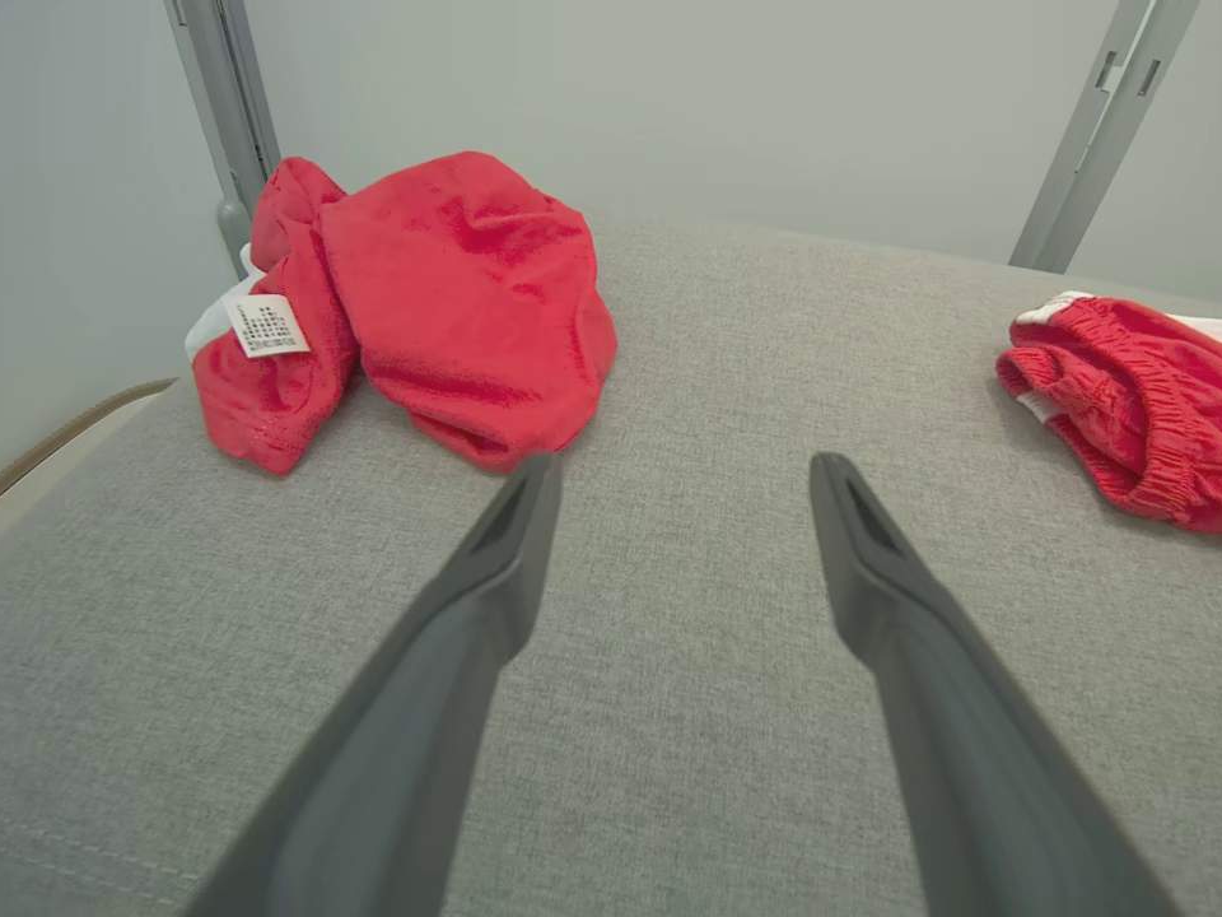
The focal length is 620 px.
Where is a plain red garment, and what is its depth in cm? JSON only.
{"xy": [458, 252], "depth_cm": 29.4}
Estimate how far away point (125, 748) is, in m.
0.179
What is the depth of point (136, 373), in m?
0.624
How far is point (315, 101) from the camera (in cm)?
77.4
